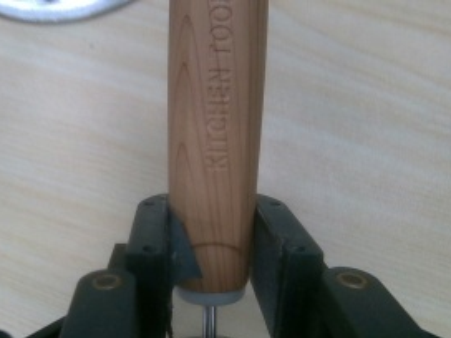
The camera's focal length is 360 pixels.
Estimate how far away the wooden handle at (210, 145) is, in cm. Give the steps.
Real size: about 2.2 cm
Edges: (169, 145), (259, 147)
Size in the image = sqrt((259 - 169)^2 + (147 - 145)^2) = 90 px
Depth = focal length * real size / size in the image = 360 * 2.2 / 90 = 8.8 cm
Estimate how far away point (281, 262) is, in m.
0.076
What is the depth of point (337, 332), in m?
0.063
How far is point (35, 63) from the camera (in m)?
0.167
